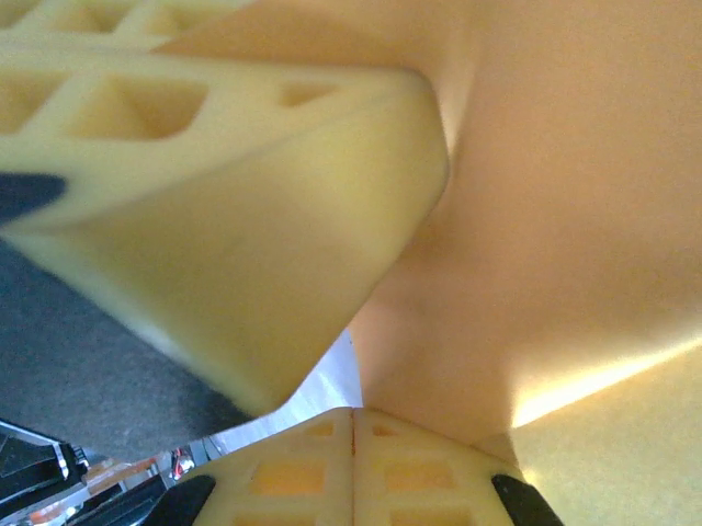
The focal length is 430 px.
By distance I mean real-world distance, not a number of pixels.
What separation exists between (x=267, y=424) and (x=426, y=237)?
0.125 metres

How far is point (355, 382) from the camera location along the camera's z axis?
98 mm

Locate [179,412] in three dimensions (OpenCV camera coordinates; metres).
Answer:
(-0.020, 0.017, 0.051)

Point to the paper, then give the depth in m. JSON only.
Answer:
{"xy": [559, 219], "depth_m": 0.048}

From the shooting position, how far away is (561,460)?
59mm

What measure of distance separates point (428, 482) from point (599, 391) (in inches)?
1.18

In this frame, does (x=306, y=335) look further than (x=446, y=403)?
No

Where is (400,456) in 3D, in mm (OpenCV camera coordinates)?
(8, 31, 71)

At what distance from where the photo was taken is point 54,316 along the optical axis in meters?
0.036

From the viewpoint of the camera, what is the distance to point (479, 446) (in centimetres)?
7.1

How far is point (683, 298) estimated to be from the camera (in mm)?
41

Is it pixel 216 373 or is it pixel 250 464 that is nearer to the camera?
pixel 216 373

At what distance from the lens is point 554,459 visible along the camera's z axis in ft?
0.196

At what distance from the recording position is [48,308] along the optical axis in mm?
35

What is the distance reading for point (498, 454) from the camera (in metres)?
0.068

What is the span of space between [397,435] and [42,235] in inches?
2.52
